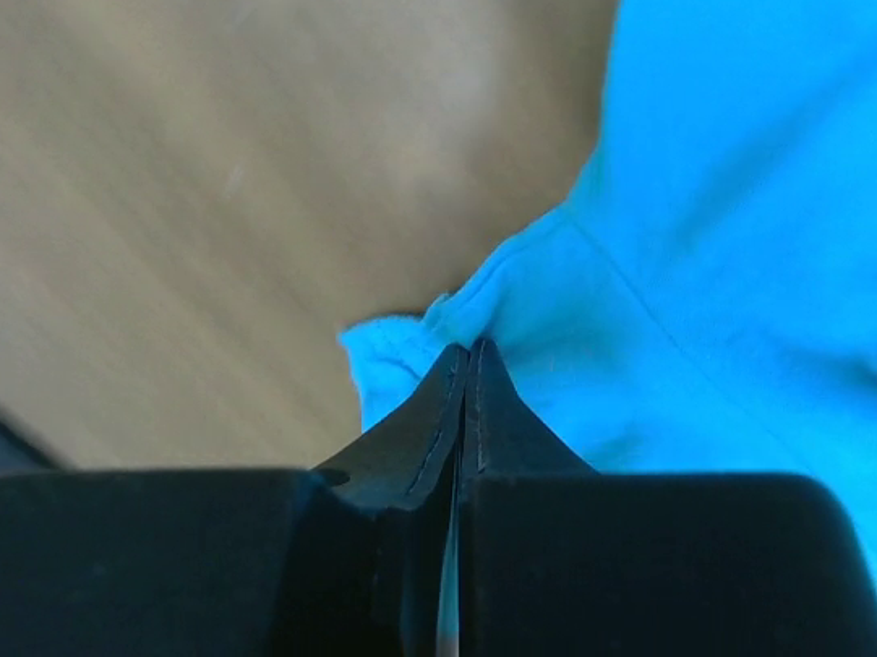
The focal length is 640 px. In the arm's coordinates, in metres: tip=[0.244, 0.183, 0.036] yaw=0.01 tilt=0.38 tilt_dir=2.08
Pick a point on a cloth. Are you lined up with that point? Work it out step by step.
Cloth: pixel (762, 284)
Spot straight below the gripper: (481, 328)
Error right in the picture ≈ 0.059 m
Error up in the picture ≈ 0.025 m
Picture right, in the arm's axes = (cos(yaw), sin(yaw)) = (cos(0.01), sin(0.01)) = (1.000, 0.010)
Picture up, in the arm's axes = (-sin(yaw), cos(yaw)) = (-0.010, 1.000)
Move = error right · picture right + error up · picture up = 0.059 · (1.000, 0.010) + 0.025 · (-0.010, 1.000) = (0.059, 0.026) m
Target = tip + move = (0.244, 0.183) + (0.059, 0.026) = (0.303, 0.209) m
Length of the move = √(0.059² + 0.026²) = 0.064 m
Lined up (within 0.02 m)? 0.064 ≥ 0.02, so no
